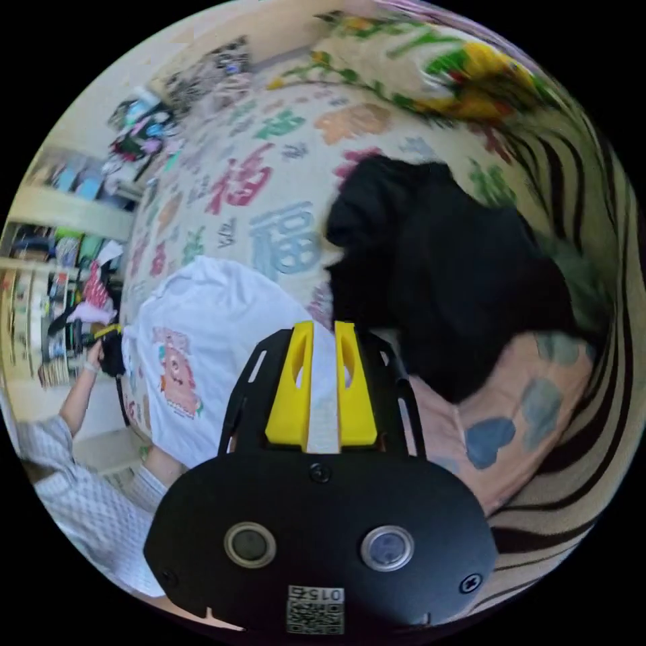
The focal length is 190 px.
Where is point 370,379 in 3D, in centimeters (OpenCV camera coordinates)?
(2.2, 2.2, 7.9)

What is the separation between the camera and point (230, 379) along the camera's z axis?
33.8cm

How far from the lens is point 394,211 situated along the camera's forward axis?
207 mm

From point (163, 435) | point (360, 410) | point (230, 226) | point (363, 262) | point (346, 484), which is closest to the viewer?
point (346, 484)

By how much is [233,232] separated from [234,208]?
65 mm

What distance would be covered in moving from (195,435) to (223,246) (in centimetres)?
48.0

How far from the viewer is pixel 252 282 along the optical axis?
0.33m

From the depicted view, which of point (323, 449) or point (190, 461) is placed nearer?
point (323, 449)

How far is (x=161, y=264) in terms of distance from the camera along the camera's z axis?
467mm

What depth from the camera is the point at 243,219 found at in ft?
1.10

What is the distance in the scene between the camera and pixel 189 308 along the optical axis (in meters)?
0.38

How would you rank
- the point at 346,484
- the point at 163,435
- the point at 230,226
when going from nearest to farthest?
the point at 346,484 → the point at 230,226 → the point at 163,435

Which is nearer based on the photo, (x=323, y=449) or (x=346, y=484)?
(x=346, y=484)

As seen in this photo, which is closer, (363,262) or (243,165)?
(363,262)

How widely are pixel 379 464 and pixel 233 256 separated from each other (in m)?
0.40

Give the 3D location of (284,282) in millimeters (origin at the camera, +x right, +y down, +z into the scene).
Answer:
(-60, -78, 306)

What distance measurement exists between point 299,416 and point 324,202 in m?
0.33

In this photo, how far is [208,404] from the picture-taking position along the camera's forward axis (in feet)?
1.20

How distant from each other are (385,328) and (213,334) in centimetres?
32.4

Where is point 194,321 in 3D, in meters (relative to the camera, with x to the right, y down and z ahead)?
(-0.286, -0.017, 0.375)

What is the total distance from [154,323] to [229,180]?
471mm

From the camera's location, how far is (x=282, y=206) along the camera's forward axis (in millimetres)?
308

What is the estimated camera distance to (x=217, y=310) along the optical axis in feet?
1.15
